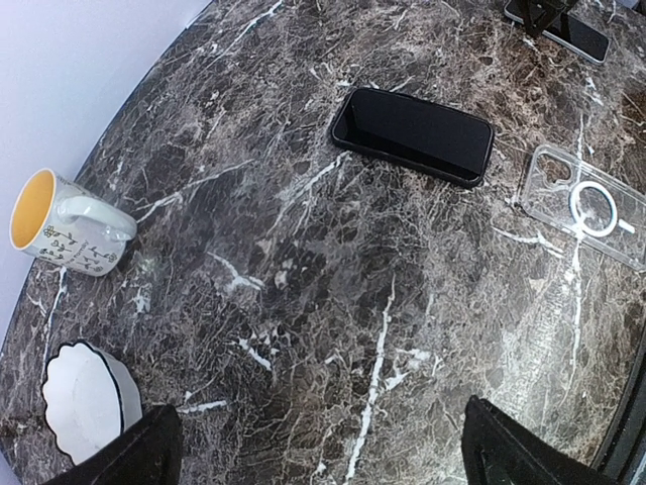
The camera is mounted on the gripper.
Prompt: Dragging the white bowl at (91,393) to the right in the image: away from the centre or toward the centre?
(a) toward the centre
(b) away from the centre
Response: a

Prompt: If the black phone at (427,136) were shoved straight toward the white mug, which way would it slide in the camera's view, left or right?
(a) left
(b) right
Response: a

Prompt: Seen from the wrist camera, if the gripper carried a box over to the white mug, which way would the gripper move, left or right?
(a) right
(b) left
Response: b

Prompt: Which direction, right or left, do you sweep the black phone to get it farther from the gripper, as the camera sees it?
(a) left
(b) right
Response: b

